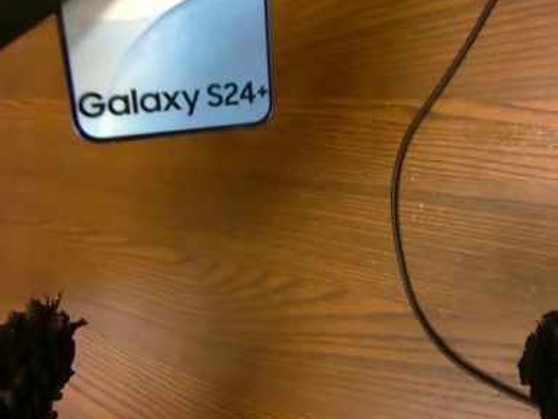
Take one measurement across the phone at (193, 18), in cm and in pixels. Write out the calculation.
Actual size ≈ 7.3 cm
Opposite edges: (60, 25), (267, 15)
Apparent size = √((267 - 60)² + (25 - 15)²) = 207 px
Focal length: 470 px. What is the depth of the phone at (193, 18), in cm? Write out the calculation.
Distance from the camera = focal length · actual size / apparent size = 470 · 7.3 / 207 = 16.6 cm
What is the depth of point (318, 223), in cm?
42.0
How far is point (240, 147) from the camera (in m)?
0.470
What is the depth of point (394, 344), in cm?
37.7
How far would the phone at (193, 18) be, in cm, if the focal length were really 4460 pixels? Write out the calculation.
Distance from the camera = focal length · actual size / apparent size = 4460 · 7.3 / 207 = 157.3 cm
